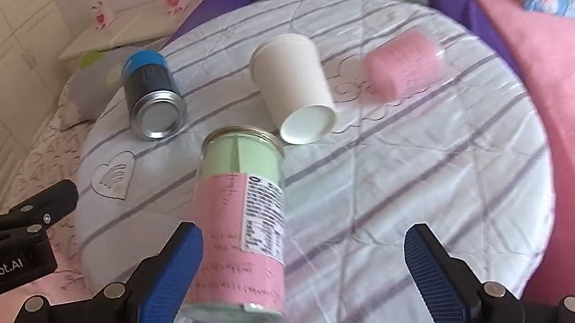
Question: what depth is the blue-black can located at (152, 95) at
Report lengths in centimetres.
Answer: 29 cm

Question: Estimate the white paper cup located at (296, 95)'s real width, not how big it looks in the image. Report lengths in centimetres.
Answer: 6 cm

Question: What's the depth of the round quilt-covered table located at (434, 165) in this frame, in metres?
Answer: 0.25 m

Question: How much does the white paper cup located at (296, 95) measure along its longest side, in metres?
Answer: 0.11 m

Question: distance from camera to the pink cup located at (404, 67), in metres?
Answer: 0.27 m

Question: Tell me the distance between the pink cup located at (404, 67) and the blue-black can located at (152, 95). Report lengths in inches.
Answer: 10 in

